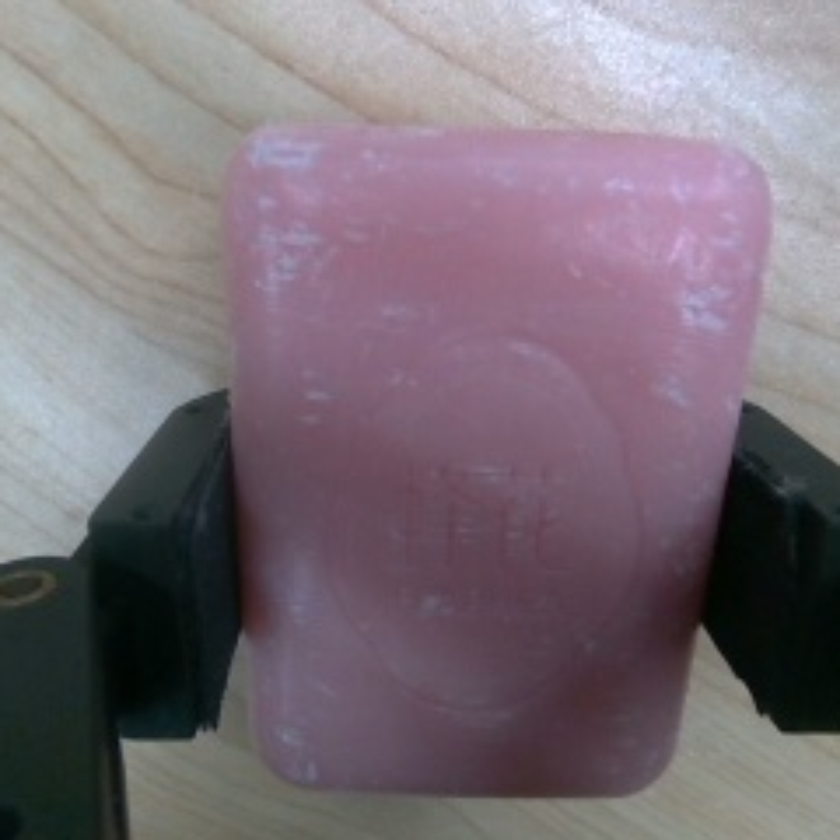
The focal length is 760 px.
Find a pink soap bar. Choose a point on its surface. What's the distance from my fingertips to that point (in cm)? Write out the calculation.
Where the fingertips would meet: pixel (478, 478), depth ≈ 11.2 cm
Pink soap bar: pixel (495, 281), depth ≈ 6.6 cm
Ahead = object depth - fingertip depth = 6.6 - 11.2 = -4.6 cm
Right of the fingertips ≈ -0.2 cm
Down from the fingertips ≈ -2.0 cm
Total distance = √(ahead² + right² + down²) = √((-4.6)² + (-0.2)² + (-2.0)²) = 5.0 cm
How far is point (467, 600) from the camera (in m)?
0.08
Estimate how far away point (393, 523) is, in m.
0.07
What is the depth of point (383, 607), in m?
0.08
